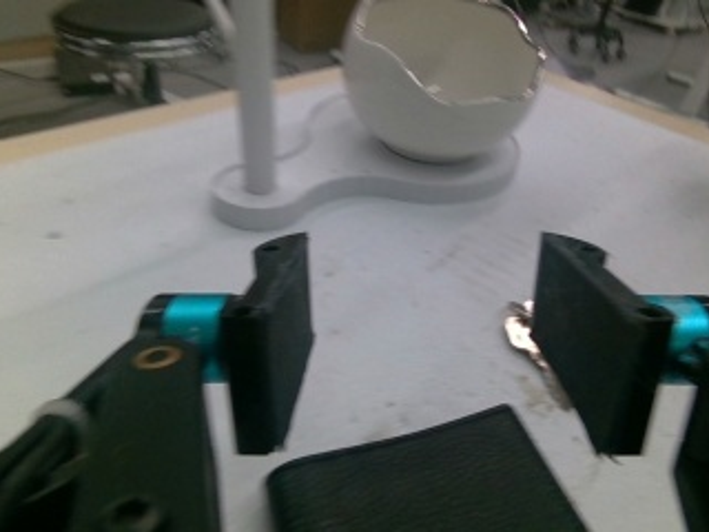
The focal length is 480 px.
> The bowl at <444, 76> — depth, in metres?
0.377
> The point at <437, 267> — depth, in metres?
0.273
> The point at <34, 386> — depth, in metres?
0.195
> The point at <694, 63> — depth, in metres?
3.137
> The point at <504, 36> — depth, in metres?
0.341
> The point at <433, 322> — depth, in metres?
0.239
